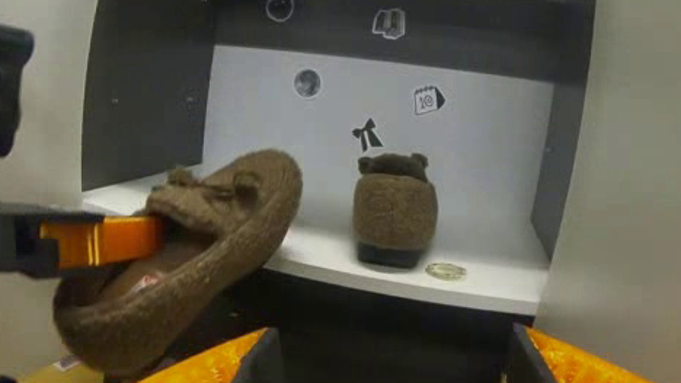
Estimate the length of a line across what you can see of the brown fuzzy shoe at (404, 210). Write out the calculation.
Real size ≈ 7.4 cm
Edge pixels: (354, 208), (437, 212)
Apparent size = √((437 − 354)² + (212 − 208)²) = 83 px
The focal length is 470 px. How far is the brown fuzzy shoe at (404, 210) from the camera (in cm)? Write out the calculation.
Distance from the camera = focal length × real size / apparent size = 470 × 7.4 / 83 = 41.9 cm
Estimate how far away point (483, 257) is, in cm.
45.1
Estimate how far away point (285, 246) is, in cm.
40.8
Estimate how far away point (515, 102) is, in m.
0.612
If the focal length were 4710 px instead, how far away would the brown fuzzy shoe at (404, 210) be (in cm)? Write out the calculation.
Distance from the camera = focal length × real size / apparent size = 4710 × 7.4 / 83 = 419.9 cm
